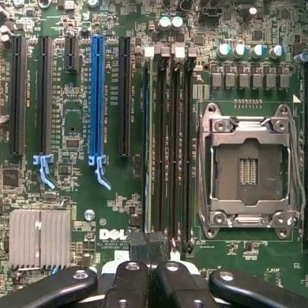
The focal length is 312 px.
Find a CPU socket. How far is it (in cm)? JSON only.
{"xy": [246, 169], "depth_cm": 23.8}
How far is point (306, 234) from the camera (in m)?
0.236
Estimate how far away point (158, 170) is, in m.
0.239
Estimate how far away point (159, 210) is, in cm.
23.8
